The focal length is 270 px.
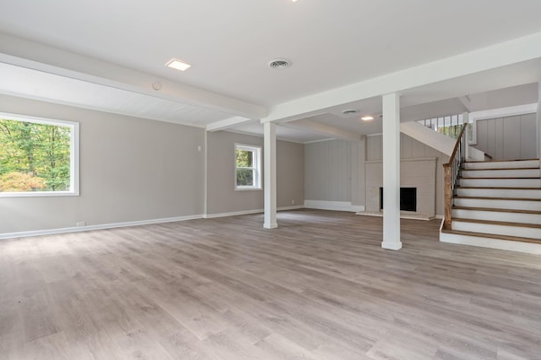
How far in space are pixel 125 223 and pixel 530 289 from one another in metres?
6.74

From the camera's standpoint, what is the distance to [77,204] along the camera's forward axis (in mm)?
5468

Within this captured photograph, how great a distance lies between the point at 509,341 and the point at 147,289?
8.87ft

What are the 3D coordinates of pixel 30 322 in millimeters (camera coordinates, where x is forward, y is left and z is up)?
(1883, 1690, -1005)

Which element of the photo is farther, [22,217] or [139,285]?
[22,217]

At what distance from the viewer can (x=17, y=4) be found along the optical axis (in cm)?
236

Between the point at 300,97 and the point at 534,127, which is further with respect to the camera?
the point at 534,127

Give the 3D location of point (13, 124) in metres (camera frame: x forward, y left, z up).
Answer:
(4.97, 4.73, 1.03)

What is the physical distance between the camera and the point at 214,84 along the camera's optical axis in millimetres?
4307

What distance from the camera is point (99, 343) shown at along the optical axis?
1620mm

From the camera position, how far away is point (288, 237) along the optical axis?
4.83 meters

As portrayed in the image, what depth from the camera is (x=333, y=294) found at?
230cm

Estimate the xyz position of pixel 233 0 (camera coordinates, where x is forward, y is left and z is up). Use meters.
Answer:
(2.31, 0.32, 1.54)

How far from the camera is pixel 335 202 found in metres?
9.53

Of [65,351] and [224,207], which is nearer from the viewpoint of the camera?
[65,351]

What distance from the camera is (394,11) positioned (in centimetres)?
244

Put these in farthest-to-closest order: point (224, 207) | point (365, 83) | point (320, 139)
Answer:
point (320, 139) > point (224, 207) > point (365, 83)

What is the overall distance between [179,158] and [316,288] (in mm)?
5604

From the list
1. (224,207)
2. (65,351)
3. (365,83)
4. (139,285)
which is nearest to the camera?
(65,351)

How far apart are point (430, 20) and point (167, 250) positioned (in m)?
4.21

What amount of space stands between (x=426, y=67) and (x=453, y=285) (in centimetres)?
269

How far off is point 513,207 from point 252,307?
15.8 feet

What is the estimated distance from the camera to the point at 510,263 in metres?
3.14
